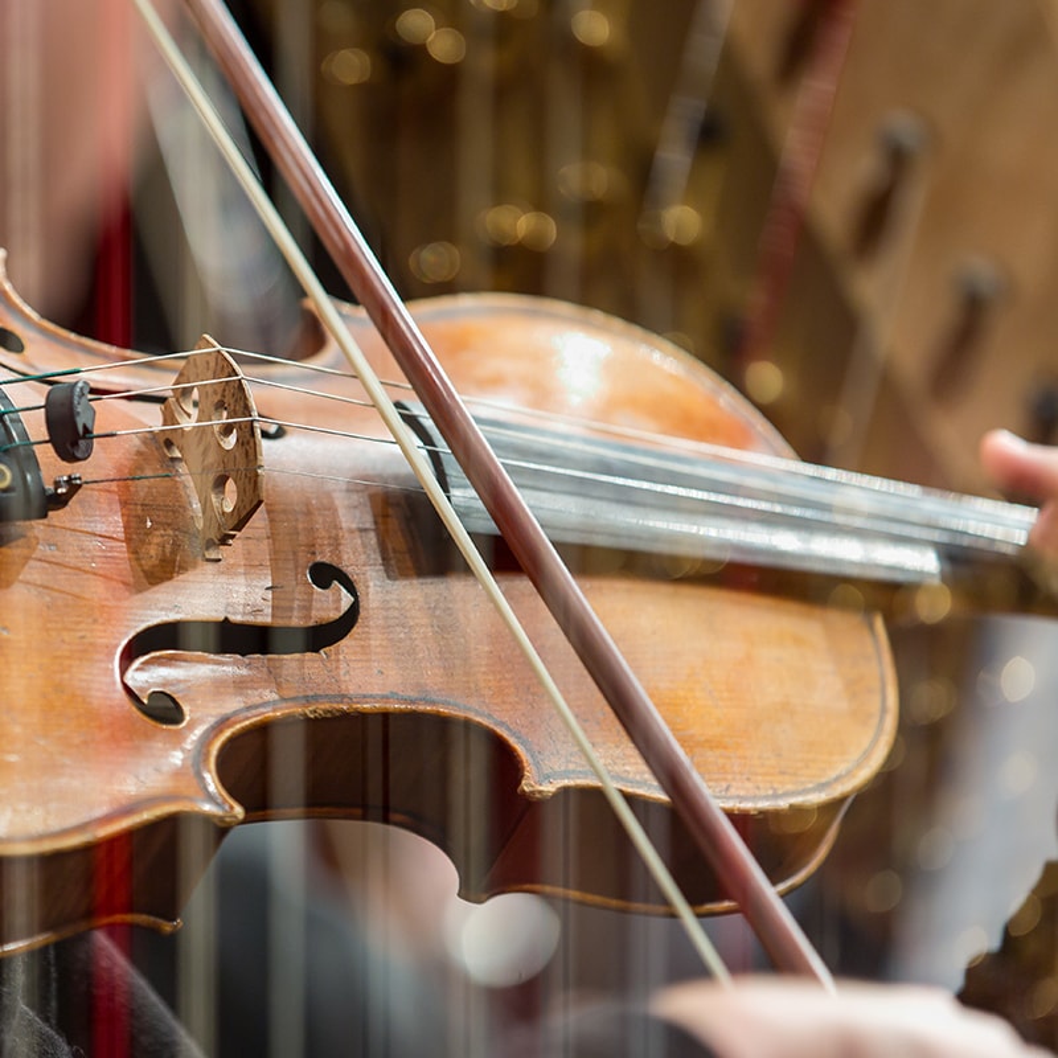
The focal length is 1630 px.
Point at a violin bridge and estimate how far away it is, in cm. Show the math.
Position in the image: (217, 443)
Edges: (204, 335), (220, 557)
Size in the image = √((220 − 204)² + (557 − 335)²) = 223 px
Actual size ≈ 3.7 cm
Distance = focal length × actual size / size in the image = 1630 × 3.7 / 223 = 27.0 cm
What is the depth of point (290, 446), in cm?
29.1
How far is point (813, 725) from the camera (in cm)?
33.4
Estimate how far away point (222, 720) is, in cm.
25.9
